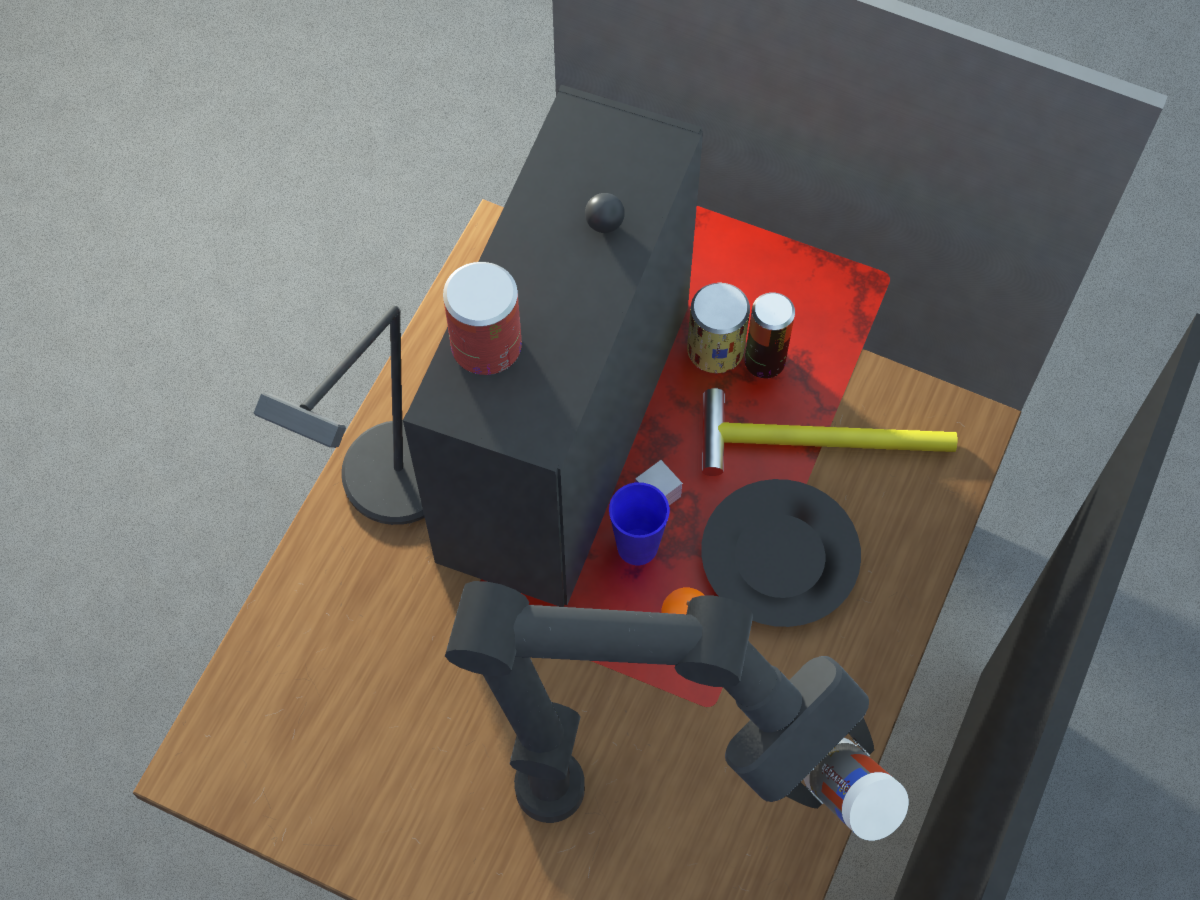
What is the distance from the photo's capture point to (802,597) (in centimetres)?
212.8

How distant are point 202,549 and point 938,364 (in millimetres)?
1337

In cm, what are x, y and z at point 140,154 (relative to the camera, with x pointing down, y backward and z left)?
(-58.9, -351.3, 91.6)

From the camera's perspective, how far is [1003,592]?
3.103m

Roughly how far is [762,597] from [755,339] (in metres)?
0.321

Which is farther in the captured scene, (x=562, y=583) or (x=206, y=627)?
(x=206, y=627)

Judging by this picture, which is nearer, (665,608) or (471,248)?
(665,608)

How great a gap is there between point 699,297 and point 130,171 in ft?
5.629

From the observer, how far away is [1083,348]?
3.317m

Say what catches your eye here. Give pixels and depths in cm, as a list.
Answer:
- can [769,335]: 216.2 cm
- hammer [804,436]: 220.4 cm

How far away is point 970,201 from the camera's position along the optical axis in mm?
2341

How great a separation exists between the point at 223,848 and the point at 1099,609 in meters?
1.666

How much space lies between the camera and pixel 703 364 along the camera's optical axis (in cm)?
225.3

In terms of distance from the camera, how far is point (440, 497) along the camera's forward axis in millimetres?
1958

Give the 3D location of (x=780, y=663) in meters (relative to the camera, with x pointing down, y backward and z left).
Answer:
(0.254, -2.099, -0.215)

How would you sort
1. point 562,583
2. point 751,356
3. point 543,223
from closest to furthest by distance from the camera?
point 543,223 → point 562,583 → point 751,356

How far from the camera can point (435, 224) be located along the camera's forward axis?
3.440 m

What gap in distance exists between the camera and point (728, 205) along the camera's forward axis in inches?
102.38
